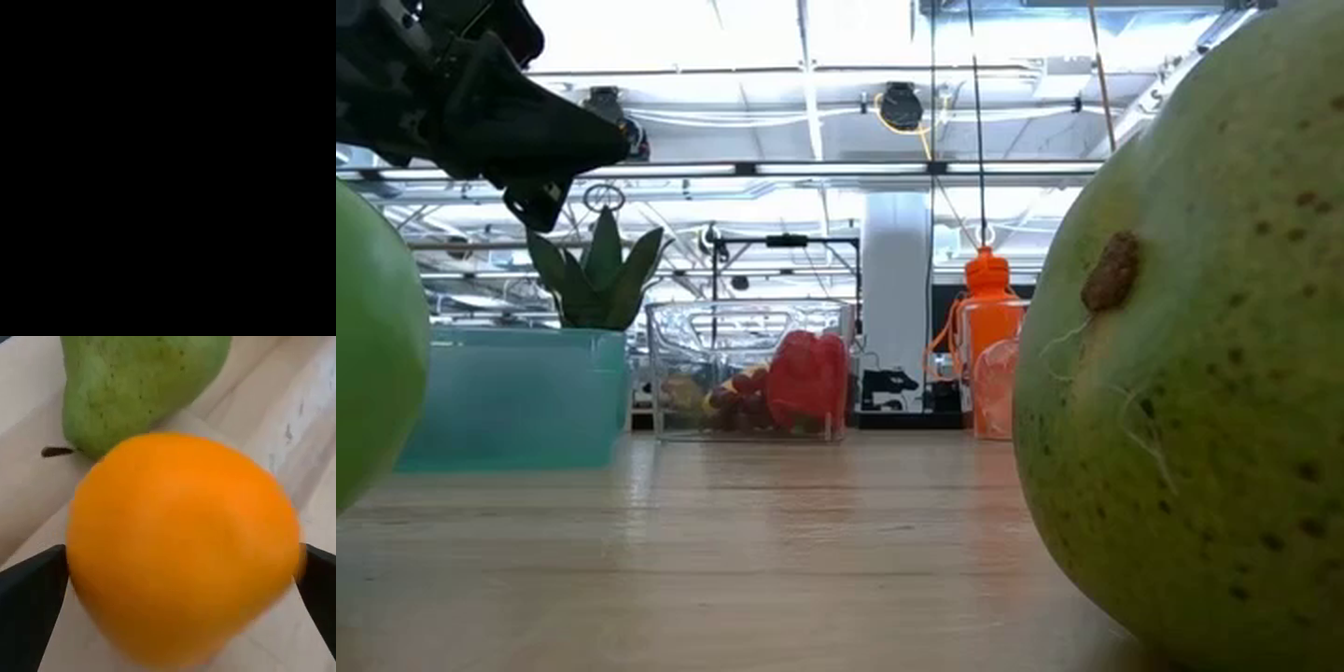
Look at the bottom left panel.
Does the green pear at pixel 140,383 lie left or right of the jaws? left
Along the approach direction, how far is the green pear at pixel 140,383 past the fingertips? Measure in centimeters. 3 centimeters
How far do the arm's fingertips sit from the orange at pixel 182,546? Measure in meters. 0.03 meters
